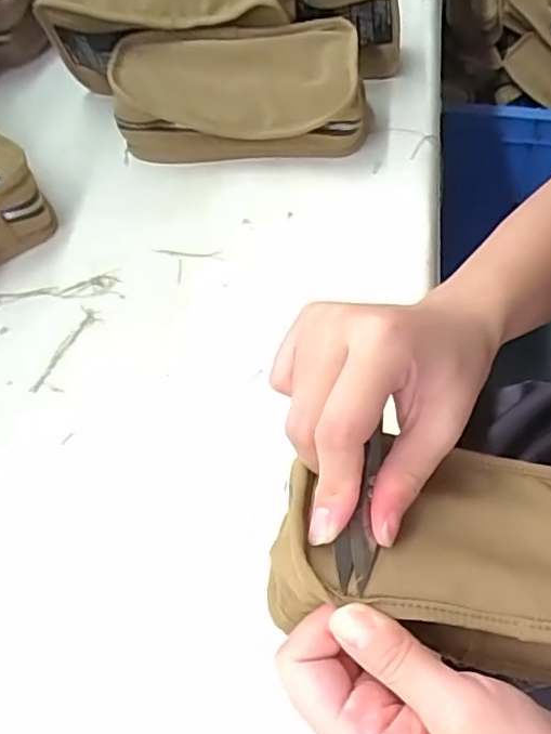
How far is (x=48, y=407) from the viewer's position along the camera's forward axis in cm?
40.7

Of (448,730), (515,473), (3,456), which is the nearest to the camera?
(448,730)

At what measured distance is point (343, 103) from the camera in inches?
18.80

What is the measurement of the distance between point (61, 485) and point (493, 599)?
0.261 metres

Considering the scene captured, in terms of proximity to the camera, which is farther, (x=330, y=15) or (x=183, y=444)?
(x=330, y=15)

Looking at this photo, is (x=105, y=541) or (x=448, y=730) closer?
(x=448, y=730)

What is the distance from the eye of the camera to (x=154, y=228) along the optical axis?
1.591 ft

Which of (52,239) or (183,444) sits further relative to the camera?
(52,239)

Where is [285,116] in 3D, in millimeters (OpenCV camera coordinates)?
(15, -185, 493)

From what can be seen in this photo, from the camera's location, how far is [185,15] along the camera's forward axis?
1.720ft

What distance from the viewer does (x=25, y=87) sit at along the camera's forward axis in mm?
625

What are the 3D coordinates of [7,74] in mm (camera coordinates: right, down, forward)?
(-228, -255, 646)

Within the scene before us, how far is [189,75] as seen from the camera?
527 mm

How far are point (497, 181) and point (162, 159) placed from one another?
71.2 centimetres

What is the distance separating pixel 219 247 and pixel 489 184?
74.8cm

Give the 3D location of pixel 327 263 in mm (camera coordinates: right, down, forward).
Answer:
(43, -71, 453)

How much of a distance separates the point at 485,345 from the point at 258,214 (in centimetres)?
26.6

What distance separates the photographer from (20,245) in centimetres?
48.9

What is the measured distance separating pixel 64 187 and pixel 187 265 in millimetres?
136

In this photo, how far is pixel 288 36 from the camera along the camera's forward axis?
1.645 feet

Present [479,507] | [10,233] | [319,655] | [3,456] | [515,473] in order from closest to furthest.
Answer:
[319,655], [479,507], [515,473], [3,456], [10,233]

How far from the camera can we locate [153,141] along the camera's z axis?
523mm

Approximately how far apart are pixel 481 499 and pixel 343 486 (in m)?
0.071
